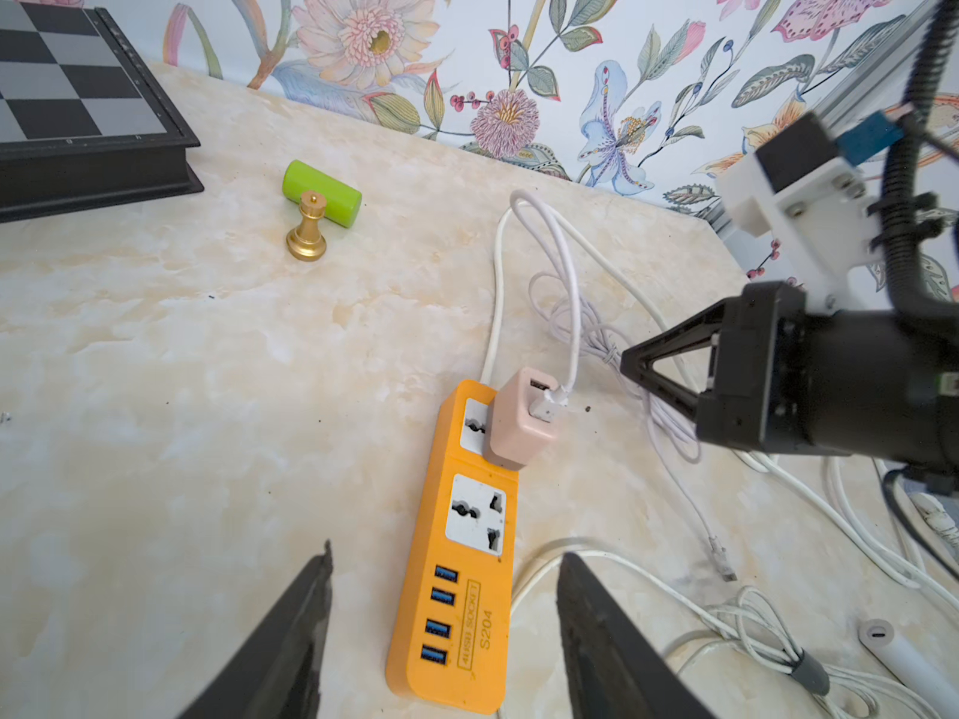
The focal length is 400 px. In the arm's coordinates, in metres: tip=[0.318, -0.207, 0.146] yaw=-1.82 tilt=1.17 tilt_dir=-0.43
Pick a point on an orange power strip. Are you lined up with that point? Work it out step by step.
Orange power strip: pixel (451, 630)
Spot straight below the gripper: (338, 633)
Gap right in the image ≈ 0.045 m
Gap up in the image ≈ 0.000 m
Image right, in the arm's axes = (cos(yaw), sin(yaw)) = (cos(-1.82), sin(-1.82)) = (-0.247, -0.969)
Image up, in the arm's axes = (-sin(yaw), cos(yaw)) = (0.969, -0.247)
Move = gap right · image right + gap up · image up = 0.045 · (-0.247, -0.969) + 0.000 · (0.969, -0.247) = (-0.011, -0.044) m
New position = tip + move = (0.318, -0.207) + (-0.011, -0.044) = (0.307, -0.251) m
Distance to move = √((-0.011)² + (-0.044)²) = 0.045 m
Lined up (within 0.02 m)? 0.045 ≥ 0.02, so no
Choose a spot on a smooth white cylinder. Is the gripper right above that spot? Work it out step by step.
Smooth white cylinder: pixel (898, 655)
Spot straight below the gripper: (338, 633)
Gap right in the image ≈ 0.418 m
Gap up in the image ≈ -0.002 m
Image right, in the arm's axes = (cos(yaw), sin(yaw)) = (cos(-1.82), sin(-1.82)) = (-0.247, -0.969)
Image up, in the arm's axes = (-sin(yaw), cos(yaw)) = (0.969, -0.247)
Move = gap right · image right + gap up · image up = 0.418 · (-0.247, -0.969) + (-0.002) · (0.969, -0.247) = (-0.105, -0.405) m
New position = tip + move = (0.318, -0.207) + (-0.105, -0.405) = (0.213, -0.612) m
Distance to move = √((-0.105)² + (-0.405)²) = 0.418 m
Lined up (within 0.02 m)? 0.418 ≥ 0.02, so no
